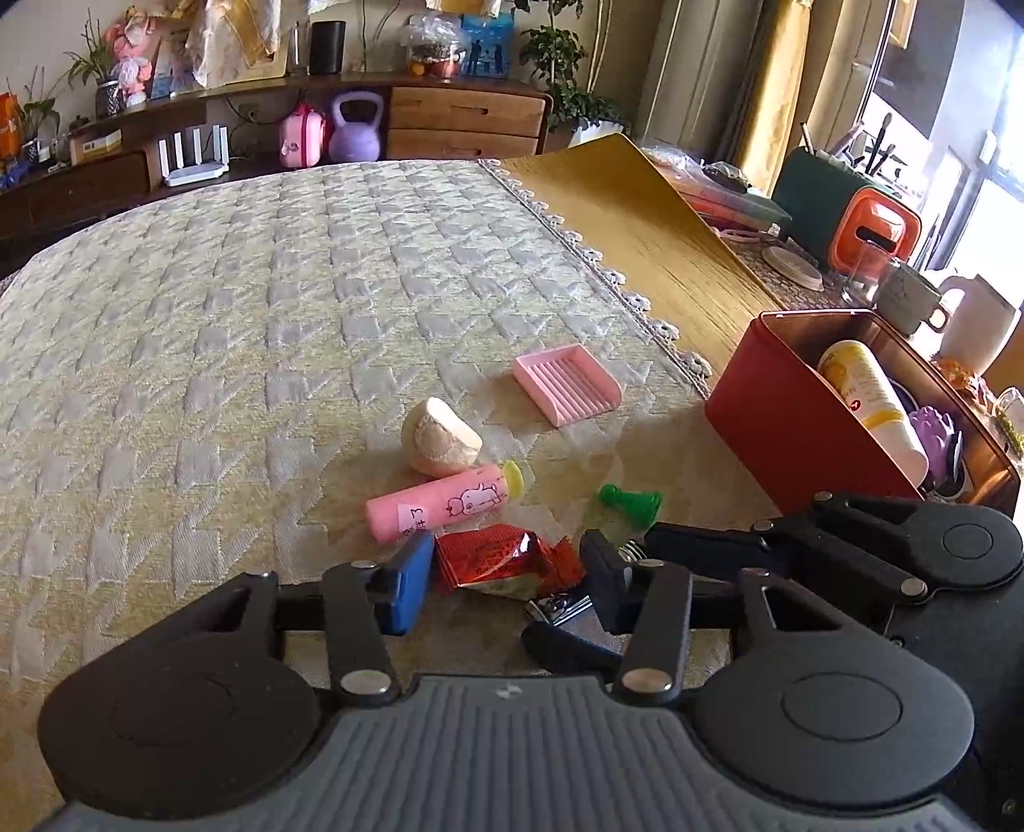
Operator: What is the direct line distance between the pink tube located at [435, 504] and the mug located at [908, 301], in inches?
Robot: 23.6 in
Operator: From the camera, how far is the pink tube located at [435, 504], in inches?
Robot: 6.5 in
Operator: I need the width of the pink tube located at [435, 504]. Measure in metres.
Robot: 0.016 m
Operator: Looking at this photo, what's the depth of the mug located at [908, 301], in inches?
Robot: 16.4 in
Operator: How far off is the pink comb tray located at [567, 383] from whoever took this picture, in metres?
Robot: 0.238 m
